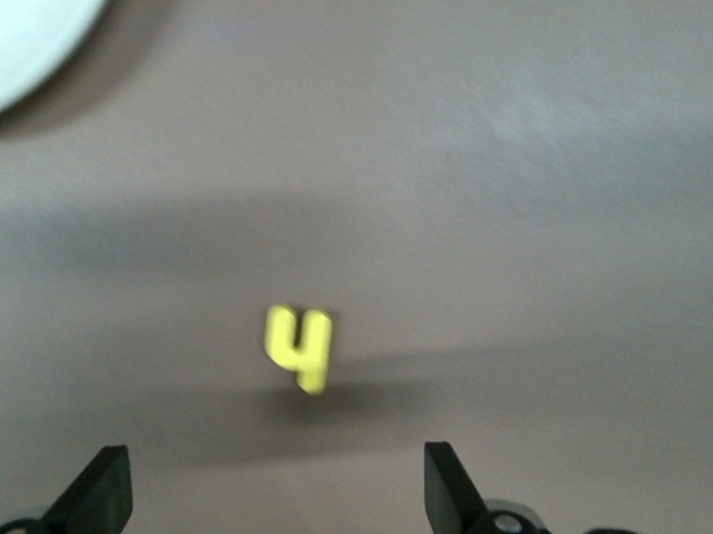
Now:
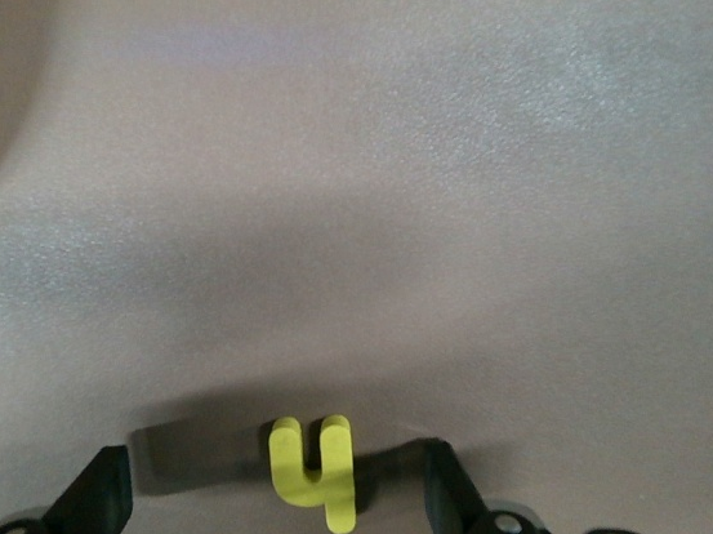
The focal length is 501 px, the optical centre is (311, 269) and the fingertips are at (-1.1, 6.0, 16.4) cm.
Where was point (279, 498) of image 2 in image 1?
[268, 360]
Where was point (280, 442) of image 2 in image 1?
[278, 317]
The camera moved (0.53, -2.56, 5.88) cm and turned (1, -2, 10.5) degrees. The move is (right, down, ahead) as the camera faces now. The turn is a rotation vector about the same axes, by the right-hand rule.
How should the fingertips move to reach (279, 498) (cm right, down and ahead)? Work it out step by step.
Match in image 1: (268, 360)
Lens distortion: small
Corrected for the turn = (268, 360) rotated by (-1, 2, -10.5) degrees = (303, 374)
Parallax in y = 374 - 498 = -124 px
Pixels from centre = 374 - 269 = 105 px
Depth = (focal length * move down - pixels from centre * move ahead) / parallax = (501 * (-2.56) - 105 * 5.88) / (-124) = (-1282.56 - 617.4) / (-124) = -1899.96 / (-124) = 15.3 cm
Right of the camera = (x - centre x) * depth / focal length = (279 - 311) * 15.3 / 501 = -1.0 cm
Down from the camera = (y - centre y) * depth / focal length = (498 - 269) * 15.3 / 501 = 7.0 cm
From the fingertips = (right, down, depth) - fingertips = (-1.0, 7.0, 15.3) - (-1.1, 6.0, 16.4) = (0.1, 1.0, -1.1) cm
Is that point where the fingertips would close? yes
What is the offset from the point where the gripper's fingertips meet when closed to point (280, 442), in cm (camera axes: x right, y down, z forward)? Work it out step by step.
Match in image 1: (278, 317)
Lens distortion: small
Corrected for the turn = (278, 317) rotated by (-1, 2, -10.5) degrees = (305, 329)
Parallax in y = 329 - 442 = -113 px
Pixels from centre = 329 - 269 = 60 px
Depth = (focal length * move down - pixels from centre * move ahead) / parallax = (501 * (-2.56) - 60 * 5.88) / (-113) = (-1282.56 - 352.8) / (-113) = -1635.36 / (-113) = 14.5 cm
Right of the camera = (x - centre x) * depth / focal length = (280 - 311) * 14.5 / 501 = -0.9 cm
Down from the camera = (y - centre y) * depth / focal length = (442 - 269) * 14.5 / 501 = 5.0 cm
From the fingertips = (right, down, depth) - fingertips = (-0.9, 5.0, 14.5) - (-1.1, 6.0, 16.4) = (0.2, -1.0, -1.9) cm
Is that point where the fingertips would close? maybe
